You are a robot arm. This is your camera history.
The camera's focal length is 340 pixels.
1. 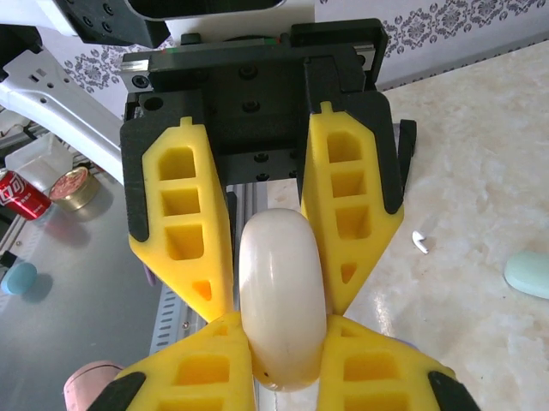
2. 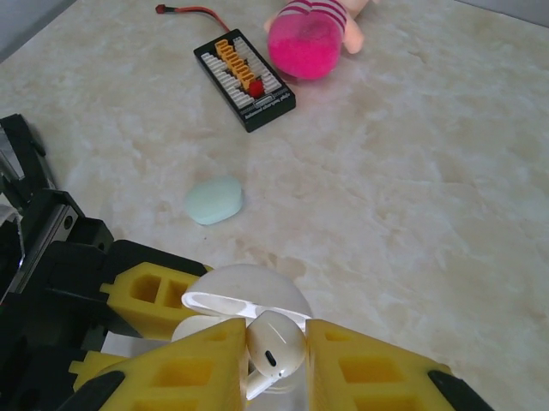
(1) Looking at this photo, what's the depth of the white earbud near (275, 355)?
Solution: 8.4 cm
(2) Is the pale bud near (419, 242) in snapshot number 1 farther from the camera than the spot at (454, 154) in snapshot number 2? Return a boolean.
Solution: True
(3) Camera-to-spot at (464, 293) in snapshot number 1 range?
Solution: 36.7 cm
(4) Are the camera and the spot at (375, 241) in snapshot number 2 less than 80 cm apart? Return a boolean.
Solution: True
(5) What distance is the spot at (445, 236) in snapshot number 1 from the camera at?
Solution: 41.5 cm
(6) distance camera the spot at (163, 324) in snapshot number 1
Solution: 47.1 cm
